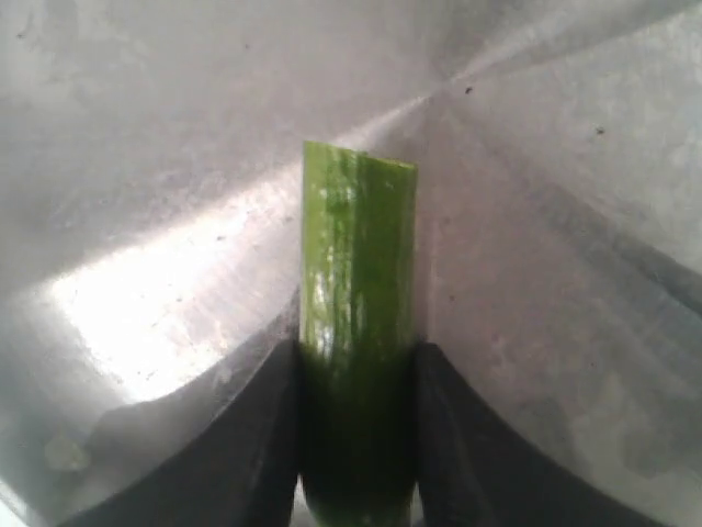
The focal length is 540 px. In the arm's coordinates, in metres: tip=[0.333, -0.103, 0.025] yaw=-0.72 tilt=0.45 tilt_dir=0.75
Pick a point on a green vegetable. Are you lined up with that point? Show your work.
Green vegetable: pixel (359, 253)
Where the gripper would land: (356, 383)
Error right in the image ≈ -0.001 m
Error up in the image ≈ 0.027 m
Image right, in the arm's axes = (cos(yaw), sin(yaw)) = (cos(-0.72), sin(-0.72)) = (0.752, -0.659)
Image up, in the arm's axes = (-sin(yaw), cos(yaw)) = (0.659, 0.752)
Move = error right × image right + error up × image up = -0.001 × (0.752, -0.659) + 0.027 × (0.659, 0.752) = (0.017, 0.021) m
Goal = tip + move = (0.333, -0.103) + (0.017, 0.021) = (0.350, -0.082) m
Distance to move = √(0.017² + 0.021²) = 0.027 m
Lined up (within 0.02 m)? 0.027 ≥ 0.02, so no
